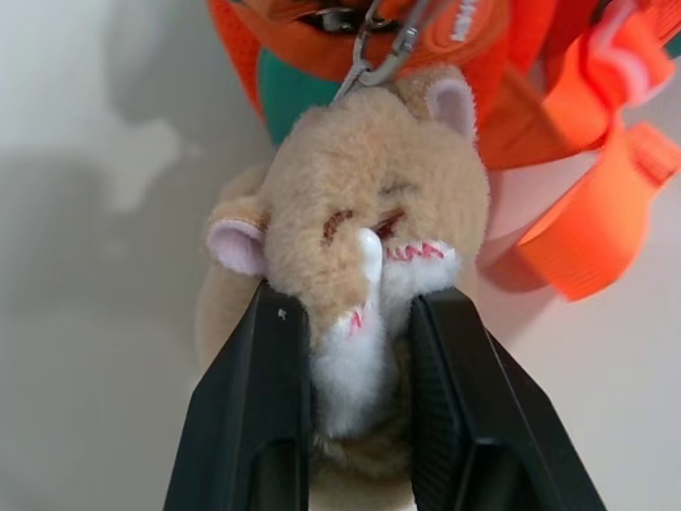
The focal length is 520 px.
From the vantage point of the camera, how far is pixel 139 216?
19.5 cm

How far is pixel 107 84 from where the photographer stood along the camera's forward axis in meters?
0.216

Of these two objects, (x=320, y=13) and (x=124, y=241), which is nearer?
(x=320, y=13)

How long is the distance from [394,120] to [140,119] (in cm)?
15.7

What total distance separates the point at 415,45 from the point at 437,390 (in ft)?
0.193

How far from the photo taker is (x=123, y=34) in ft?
0.739

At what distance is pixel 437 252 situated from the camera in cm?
8.3

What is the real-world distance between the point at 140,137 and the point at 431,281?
0.545 ft

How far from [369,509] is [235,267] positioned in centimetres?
4.4

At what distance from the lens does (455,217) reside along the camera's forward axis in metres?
0.087

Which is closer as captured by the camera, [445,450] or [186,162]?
[445,450]

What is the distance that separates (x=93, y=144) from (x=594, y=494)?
0.208 metres

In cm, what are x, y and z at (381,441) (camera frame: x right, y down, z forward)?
(0.6, 2.8, 7.9)

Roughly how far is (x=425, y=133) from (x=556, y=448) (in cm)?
5.3

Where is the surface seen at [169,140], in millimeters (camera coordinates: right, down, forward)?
(-70, -47, 207)

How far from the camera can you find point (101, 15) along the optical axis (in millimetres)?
228

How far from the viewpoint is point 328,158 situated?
8.3 cm

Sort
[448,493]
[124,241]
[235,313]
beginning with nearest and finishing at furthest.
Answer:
1. [448,493]
2. [235,313]
3. [124,241]

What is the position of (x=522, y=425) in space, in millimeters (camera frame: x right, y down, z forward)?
(22, 21, 64)

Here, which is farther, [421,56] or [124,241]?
[124,241]

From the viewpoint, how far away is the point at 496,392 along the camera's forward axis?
0.219ft

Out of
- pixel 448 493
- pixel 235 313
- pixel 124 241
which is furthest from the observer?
pixel 124 241

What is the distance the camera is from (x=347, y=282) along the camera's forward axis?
0.256 ft
